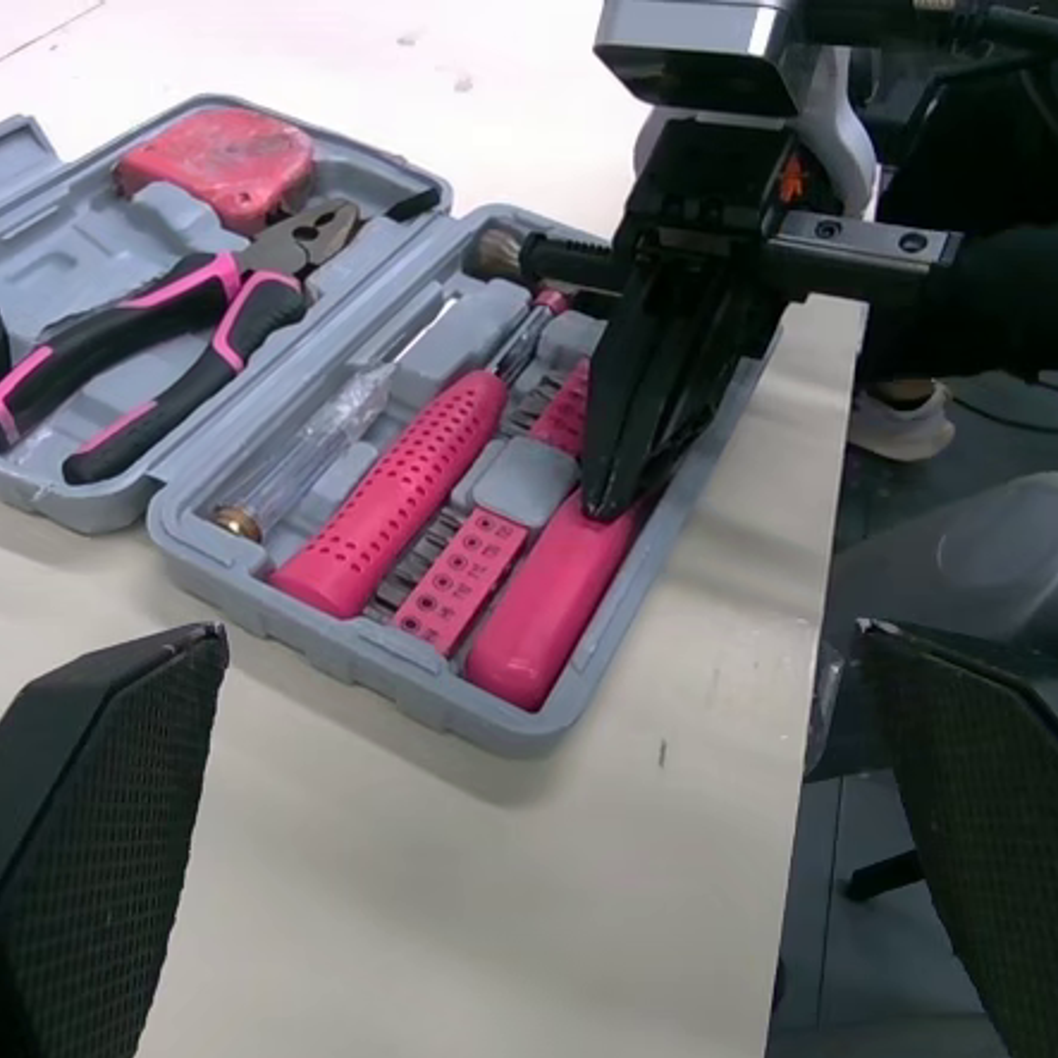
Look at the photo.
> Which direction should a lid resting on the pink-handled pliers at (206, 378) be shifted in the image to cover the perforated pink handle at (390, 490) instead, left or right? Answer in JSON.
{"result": "right"}
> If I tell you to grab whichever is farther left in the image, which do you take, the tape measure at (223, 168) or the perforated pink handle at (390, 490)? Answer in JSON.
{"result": "the tape measure"}
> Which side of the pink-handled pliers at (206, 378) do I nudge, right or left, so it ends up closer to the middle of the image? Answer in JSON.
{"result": "left"}
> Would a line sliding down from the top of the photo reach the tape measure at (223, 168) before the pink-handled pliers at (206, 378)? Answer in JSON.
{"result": "yes"}
